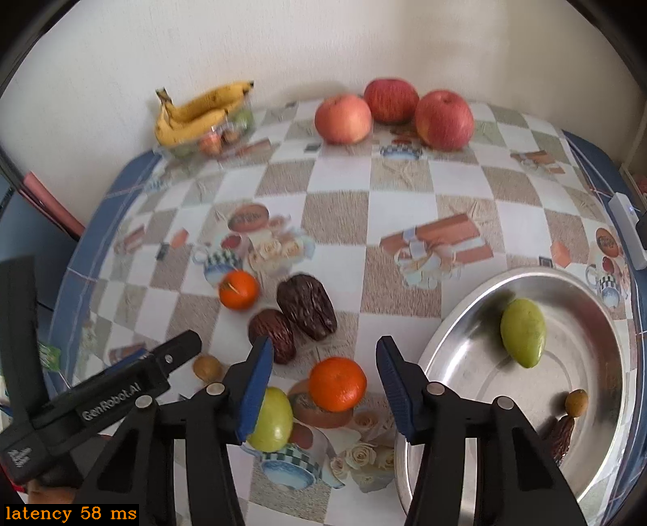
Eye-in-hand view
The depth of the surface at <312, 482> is 5.7 inches.
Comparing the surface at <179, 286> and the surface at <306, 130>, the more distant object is the surface at <306, 130>.
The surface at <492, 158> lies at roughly 9.2 inches from the camera.
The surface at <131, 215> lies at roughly 14.1 inches from the camera.
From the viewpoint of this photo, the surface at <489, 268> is 7.1 inches away.
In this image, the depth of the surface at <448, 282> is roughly 7.4 inches.
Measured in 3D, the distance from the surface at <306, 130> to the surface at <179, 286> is 11.2 inches.
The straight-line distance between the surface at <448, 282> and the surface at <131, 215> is 20.2 inches.
